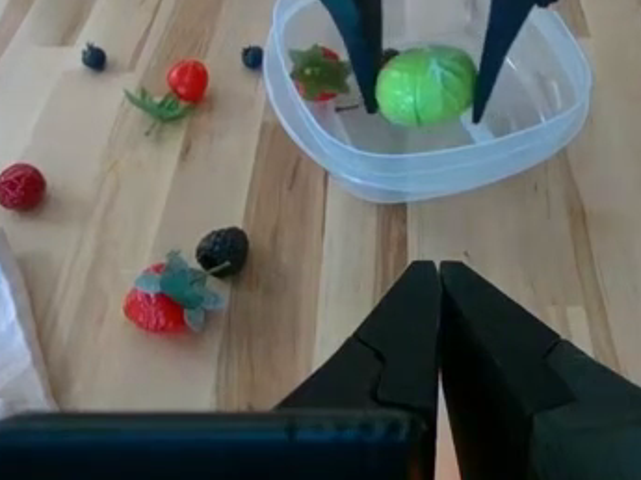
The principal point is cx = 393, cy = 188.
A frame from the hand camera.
Q1. Find x, y, z, in cm, such that the small red leafy berry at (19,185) is at the fingertip point plus (x, y, z) along the camera axes x right, y down, z forward.
A1. (-20.6, -2.1, 20.3)

Q2. Using camera axes x right, y down, z forward, what displacement in cm would take the gripper's fingertips to the green ball?
A2. (0.7, -7.2, 17.9)

